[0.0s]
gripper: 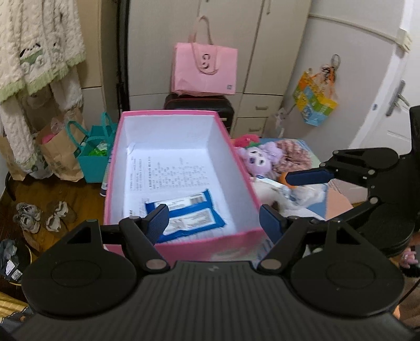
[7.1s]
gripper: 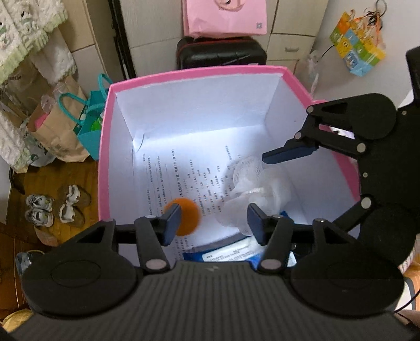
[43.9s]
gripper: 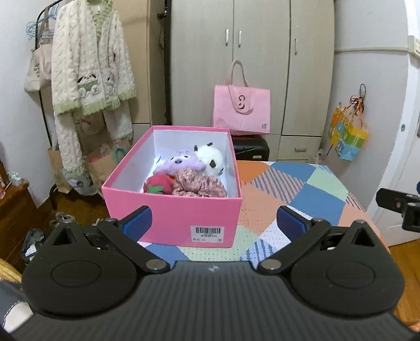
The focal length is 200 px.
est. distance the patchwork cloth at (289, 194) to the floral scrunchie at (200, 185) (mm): 222
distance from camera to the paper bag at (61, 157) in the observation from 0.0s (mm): 770
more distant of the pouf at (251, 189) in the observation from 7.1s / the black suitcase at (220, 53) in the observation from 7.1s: black suitcase
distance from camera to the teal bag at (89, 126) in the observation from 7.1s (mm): 705
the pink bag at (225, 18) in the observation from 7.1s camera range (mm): 573
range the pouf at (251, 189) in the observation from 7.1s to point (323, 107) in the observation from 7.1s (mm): 102
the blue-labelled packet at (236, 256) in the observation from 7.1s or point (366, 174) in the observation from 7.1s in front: point (366, 174) in the observation from 7.1s
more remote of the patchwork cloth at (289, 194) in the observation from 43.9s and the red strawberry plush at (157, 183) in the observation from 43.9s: patchwork cloth
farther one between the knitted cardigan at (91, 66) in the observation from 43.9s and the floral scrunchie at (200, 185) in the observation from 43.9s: knitted cardigan
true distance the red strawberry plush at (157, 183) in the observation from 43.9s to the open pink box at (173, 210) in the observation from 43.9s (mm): 99
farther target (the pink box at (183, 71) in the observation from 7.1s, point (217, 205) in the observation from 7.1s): point (217, 205) in the observation from 7.1s
